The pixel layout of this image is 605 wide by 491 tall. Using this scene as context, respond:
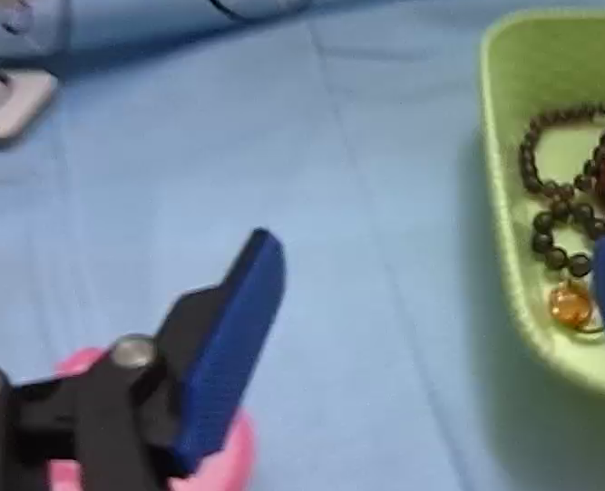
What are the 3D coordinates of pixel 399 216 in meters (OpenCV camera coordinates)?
(0.040, -0.012, 0.231)

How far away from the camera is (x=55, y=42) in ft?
0.983

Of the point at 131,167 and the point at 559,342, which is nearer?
the point at 559,342

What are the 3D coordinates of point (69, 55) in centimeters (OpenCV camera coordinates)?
(-14.8, -10.5, 30.8)

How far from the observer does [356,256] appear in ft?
0.736

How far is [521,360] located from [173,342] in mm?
142

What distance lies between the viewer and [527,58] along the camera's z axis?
22.3 cm

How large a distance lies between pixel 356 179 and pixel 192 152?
3.24 inches

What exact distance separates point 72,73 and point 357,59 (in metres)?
0.177

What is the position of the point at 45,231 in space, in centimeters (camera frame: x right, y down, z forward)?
(-12.6, 0.0, 25.4)

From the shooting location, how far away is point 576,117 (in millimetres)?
237

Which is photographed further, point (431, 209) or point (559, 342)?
point (431, 209)

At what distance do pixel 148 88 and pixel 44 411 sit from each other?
9.61 inches

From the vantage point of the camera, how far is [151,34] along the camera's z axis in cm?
29.9

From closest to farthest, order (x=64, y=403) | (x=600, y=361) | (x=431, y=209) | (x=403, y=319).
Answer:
(x=64, y=403) → (x=600, y=361) → (x=403, y=319) → (x=431, y=209)

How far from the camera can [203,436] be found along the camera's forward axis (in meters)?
0.079

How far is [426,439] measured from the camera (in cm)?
18.1

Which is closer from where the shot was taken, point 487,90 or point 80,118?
point 487,90

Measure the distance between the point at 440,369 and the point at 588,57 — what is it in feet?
0.511

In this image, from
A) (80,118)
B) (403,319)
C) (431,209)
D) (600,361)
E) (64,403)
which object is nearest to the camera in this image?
(64,403)

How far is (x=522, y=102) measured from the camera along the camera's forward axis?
0.234m

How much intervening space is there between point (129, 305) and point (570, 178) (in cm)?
19.8

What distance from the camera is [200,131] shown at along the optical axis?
27.2 cm
